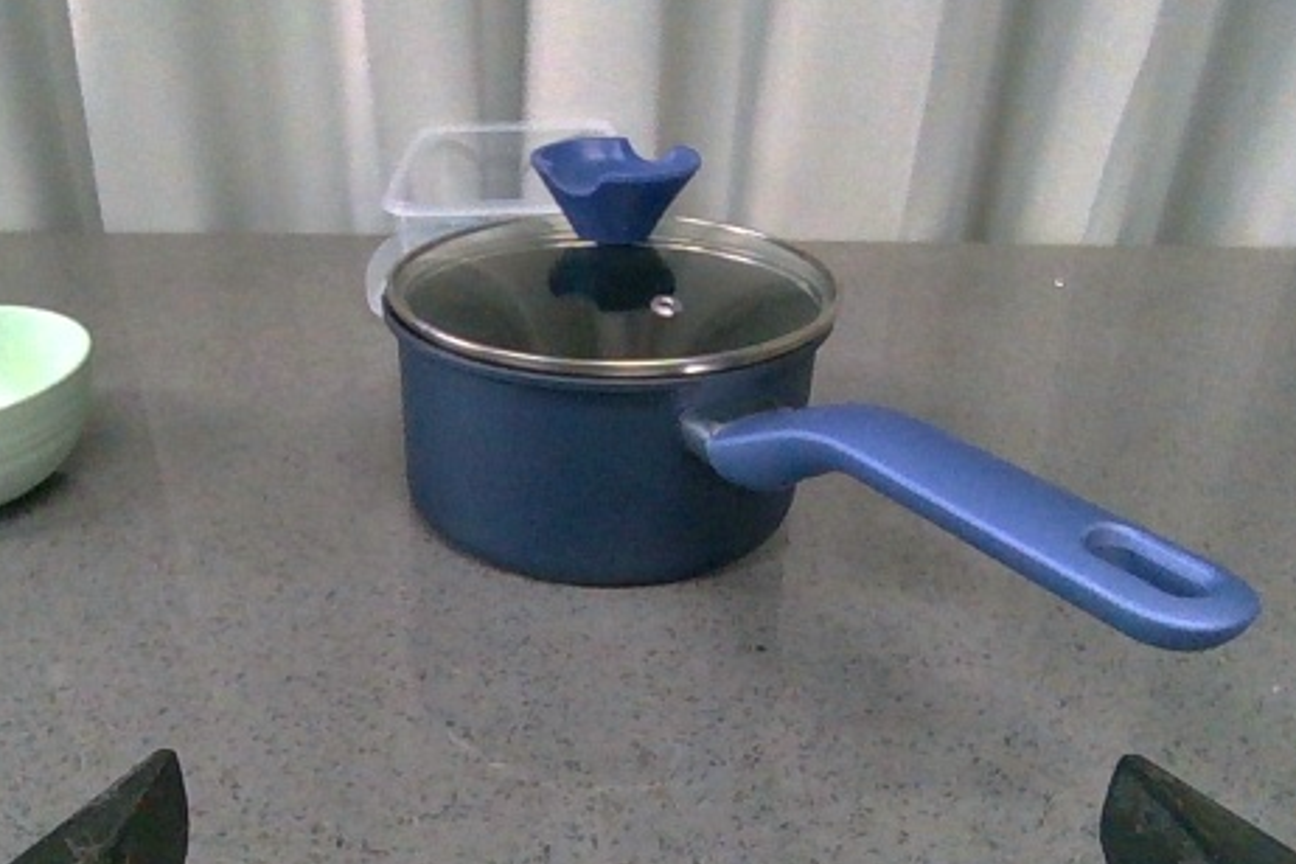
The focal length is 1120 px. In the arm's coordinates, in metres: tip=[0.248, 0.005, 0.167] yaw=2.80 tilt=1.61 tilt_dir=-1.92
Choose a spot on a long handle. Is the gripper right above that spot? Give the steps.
Long handle: pixel (980, 517)
Where the gripper would land: below the image
Gap right in the image ≈ 0.095 m
Gap up in the image ≈ 0.153 m
Image right, in the arm's axes = (cos(yaw), sin(yaw)) = (cos(2.80), sin(2.80)) = (-0.942, 0.335)
Image up, in the arm's axes = (-sin(yaw), cos(yaw)) = (-0.335, -0.942)
Move = gap right × image right + gap up × image up = 0.095 × (-0.942, 0.335) + 0.153 × (-0.335, -0.942) = (-0.141, -0.112) m
New position = tip + move = (0.248, 0.005) + (-0.141, -0.112) = (0.107, -0.107) m
Length of the move = √((-0.141)² + (-0.112)²) = 0.180 m
Lined up (within 0.02 m)? 0.180 ≥ 0.02, so no
